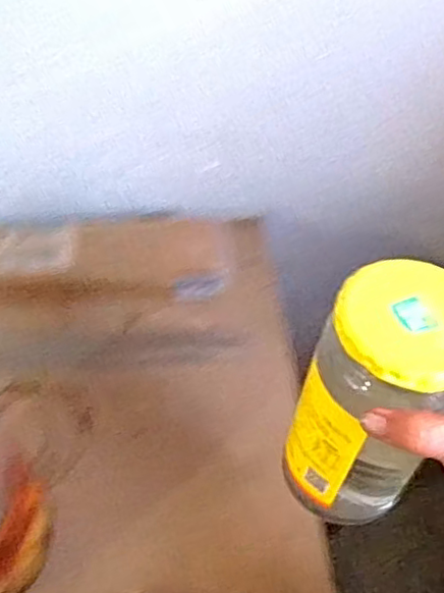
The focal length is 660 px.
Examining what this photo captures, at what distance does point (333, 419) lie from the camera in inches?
14.59

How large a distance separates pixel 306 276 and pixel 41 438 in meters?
0.422

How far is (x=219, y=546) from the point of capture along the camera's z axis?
55.1 cm

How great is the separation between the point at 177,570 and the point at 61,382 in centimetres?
22.2

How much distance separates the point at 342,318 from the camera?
1.144 ft

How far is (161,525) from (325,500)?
0.661 feet

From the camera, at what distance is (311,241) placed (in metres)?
0.854

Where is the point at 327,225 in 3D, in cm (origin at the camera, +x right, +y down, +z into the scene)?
(13.1, -8.3, 84.9)

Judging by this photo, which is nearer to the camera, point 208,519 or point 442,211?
point 208,519

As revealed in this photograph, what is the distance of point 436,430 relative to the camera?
1.062 feet

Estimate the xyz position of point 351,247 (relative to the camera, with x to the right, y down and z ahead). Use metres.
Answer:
(0.165, -0.058, 0.867)

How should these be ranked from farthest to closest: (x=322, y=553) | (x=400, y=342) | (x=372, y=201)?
(x=372, y=201) → (x=322, y=553) → (x=400, y=342)

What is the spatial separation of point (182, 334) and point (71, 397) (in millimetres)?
130

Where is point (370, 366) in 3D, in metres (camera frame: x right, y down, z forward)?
(0.074, 0.036, 0.330)

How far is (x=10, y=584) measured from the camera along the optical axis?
0.462 meters

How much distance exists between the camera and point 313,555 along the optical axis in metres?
0.541

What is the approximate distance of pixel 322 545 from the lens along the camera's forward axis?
1.787ft

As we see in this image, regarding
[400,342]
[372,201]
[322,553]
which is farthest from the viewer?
[372,201]

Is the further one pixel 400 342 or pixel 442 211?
pixel 442 211

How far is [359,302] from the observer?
353 millimetres

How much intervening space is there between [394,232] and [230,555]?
0.485 metres

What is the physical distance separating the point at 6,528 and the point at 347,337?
279 millimetres

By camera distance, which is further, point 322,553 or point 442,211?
point 442,211
